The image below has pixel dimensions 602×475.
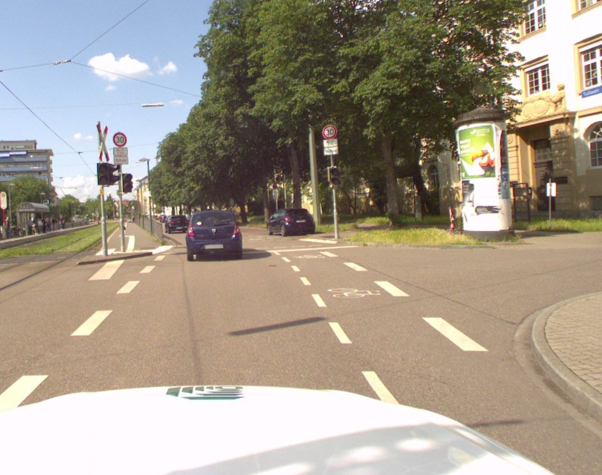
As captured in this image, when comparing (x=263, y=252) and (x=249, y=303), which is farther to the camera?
(x=263, y=252)

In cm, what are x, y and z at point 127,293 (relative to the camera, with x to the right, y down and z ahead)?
(-334, 107, 860)

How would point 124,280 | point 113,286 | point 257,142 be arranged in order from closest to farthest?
point 113,286
point 124,280
point 257,142

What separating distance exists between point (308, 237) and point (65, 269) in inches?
509

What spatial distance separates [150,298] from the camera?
8.13 m

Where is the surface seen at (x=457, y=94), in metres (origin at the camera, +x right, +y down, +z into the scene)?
(5.86, -5.62, 20.06)

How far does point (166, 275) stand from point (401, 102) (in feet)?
44.8

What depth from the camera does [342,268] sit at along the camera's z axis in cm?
1187

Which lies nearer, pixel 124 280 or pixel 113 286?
pixel 113 286

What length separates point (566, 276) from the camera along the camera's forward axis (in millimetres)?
10459

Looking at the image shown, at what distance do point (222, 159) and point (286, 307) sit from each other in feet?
108

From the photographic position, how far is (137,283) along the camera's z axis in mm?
9745

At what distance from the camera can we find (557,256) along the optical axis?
13.3 meters

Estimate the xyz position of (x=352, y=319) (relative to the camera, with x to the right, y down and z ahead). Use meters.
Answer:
(0.61, 1.10, 6.89)

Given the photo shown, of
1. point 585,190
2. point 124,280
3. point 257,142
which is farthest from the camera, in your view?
point 257,142

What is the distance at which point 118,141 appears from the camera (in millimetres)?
17487

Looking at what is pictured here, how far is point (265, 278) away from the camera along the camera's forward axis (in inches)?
411

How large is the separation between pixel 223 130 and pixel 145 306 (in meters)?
22.4

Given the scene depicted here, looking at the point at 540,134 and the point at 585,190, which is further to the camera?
the point at 540,134

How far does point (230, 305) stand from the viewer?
7.65m

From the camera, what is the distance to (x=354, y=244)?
18.2 metres

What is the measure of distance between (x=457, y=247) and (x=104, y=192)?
11.2 m

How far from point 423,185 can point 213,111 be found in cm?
2189
